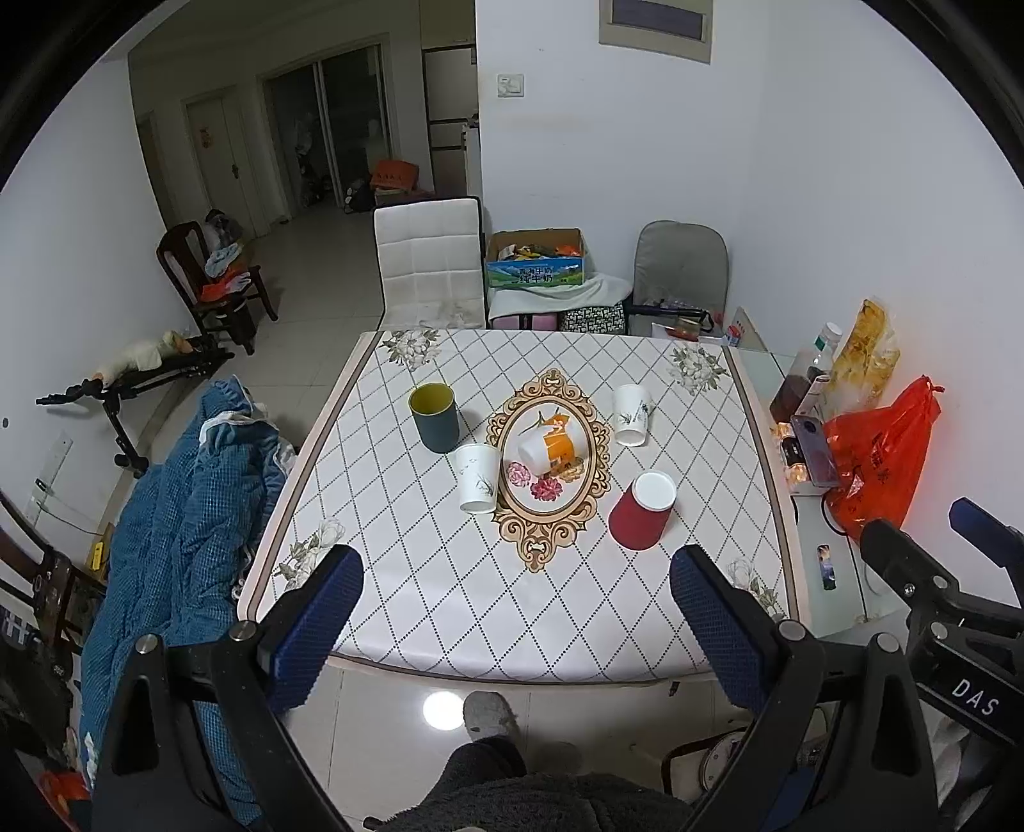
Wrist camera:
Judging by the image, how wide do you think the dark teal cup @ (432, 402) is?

Approximately 0.067 metres

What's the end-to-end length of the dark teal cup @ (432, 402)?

Approximately 0.117 metres

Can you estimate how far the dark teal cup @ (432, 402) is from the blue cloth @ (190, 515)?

Approximately 0.855 metres

